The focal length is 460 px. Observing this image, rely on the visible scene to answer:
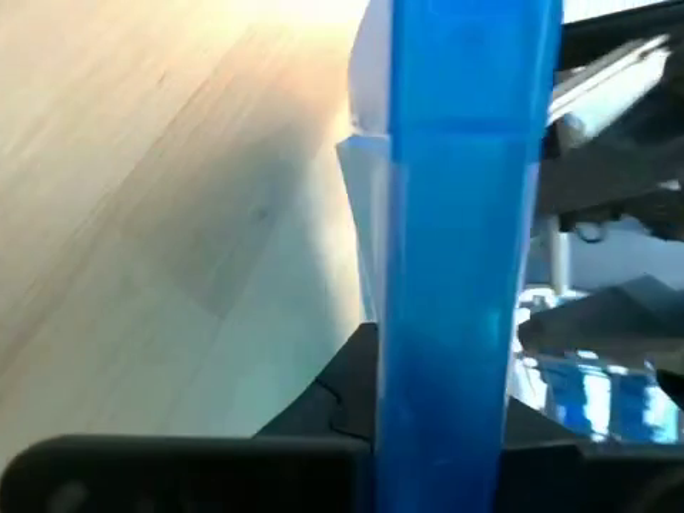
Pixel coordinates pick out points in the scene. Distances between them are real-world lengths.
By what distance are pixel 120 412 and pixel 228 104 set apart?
0.286 ft

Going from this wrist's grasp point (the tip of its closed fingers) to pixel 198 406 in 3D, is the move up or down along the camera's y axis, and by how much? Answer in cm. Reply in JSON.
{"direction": "down", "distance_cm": 2.2}

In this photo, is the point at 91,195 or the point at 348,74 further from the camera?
the point at 348,74

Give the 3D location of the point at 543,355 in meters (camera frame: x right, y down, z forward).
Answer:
(0.075, 0.037, 0.172)

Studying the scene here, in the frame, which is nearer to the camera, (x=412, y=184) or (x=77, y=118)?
(x=412, y=184)

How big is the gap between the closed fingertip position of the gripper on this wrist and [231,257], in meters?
0.05

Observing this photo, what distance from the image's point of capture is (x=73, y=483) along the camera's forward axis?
35 millimetres

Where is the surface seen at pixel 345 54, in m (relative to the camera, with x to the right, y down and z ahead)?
(0.001, -0.081, 0.186)

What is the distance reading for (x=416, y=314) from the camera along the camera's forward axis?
50 mm

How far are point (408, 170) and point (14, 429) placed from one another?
92 mm

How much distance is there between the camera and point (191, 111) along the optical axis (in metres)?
0.12

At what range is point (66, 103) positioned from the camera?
94 mm

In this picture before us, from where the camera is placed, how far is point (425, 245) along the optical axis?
48 mm

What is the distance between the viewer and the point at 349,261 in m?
0.19

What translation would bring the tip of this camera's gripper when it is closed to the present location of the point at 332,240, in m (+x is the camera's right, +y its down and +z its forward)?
(-0.011, -0.027, 0.072)

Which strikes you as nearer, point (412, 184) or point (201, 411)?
point (412, 184)

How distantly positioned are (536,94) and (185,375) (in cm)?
10.9

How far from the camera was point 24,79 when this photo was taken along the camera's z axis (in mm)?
88

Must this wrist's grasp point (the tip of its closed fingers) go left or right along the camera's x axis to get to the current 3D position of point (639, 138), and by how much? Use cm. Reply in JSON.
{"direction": "right", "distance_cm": 8.6}

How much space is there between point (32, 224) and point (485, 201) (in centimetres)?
8.7

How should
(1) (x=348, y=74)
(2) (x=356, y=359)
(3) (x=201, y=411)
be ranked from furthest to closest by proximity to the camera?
(1) (x=348, y=74) → (3) (x=201, y=411) → (2) (x=356, y=359)

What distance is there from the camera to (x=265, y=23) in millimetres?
145

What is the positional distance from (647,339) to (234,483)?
0.18 m

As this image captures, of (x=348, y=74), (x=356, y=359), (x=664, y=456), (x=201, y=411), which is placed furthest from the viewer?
(x=348, y=74)

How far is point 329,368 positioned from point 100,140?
72mm

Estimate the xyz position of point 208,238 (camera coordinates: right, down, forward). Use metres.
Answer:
(-0.037, -0.005, 0.128)

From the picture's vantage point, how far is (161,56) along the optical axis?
113 millimetres
